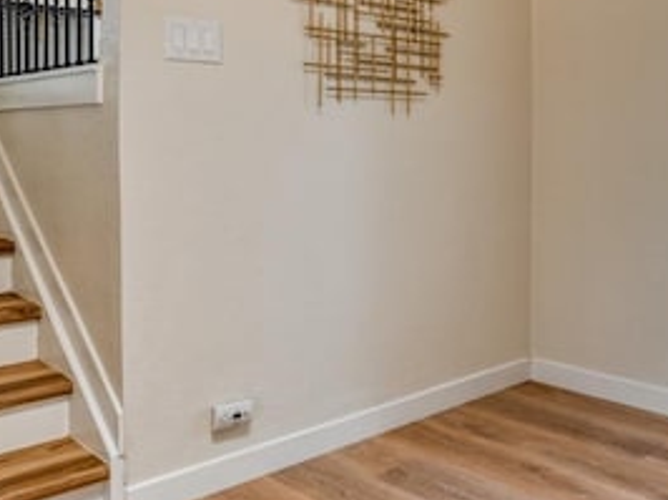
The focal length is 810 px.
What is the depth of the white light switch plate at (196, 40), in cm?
235.5
